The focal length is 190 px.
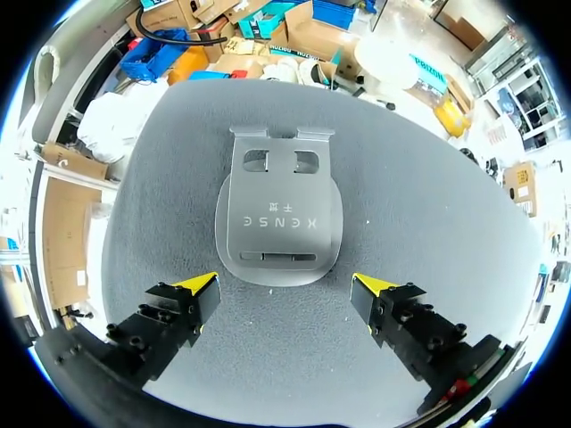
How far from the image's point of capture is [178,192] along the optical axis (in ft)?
0.394

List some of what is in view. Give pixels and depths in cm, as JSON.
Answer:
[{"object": "phone stand", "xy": [279, 218], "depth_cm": 10.3}]

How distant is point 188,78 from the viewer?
82.1 cm

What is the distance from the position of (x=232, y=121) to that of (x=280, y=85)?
5.2 centimetres

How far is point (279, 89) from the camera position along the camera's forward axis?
0.131 meters

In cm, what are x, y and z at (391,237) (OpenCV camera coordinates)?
(7.6, 2.1, 12.2)

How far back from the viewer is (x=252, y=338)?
111 mm

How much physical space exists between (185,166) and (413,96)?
1581mm

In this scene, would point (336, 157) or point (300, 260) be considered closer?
point (300, 260)

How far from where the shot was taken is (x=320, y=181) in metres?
0.106

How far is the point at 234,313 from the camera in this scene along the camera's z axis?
11.3 cm

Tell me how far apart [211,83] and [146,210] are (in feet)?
0.400

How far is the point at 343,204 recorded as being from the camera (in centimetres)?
12.3

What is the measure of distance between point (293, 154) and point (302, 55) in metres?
0.969

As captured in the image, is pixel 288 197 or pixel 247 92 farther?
pixel 247 92

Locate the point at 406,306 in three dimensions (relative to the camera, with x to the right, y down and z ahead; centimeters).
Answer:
(4.8, 3.9, 5.8)

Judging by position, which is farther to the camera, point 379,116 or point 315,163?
point 379,116

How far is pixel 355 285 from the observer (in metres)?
0.091
